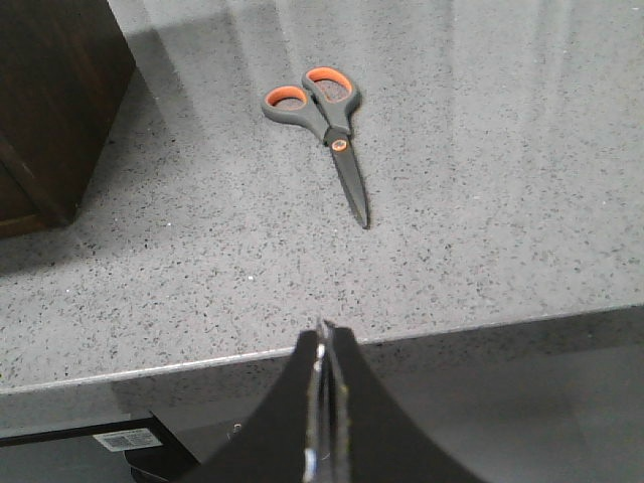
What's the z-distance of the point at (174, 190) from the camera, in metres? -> approx. 0.367 m
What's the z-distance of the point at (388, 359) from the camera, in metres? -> approx. 0.259 m
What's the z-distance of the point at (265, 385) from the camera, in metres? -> approx. 0.272 m
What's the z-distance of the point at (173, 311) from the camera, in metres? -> approx. 0.285 m
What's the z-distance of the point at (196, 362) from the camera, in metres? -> approx. 0.259 m
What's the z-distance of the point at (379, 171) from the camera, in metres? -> approx. 0.340 m
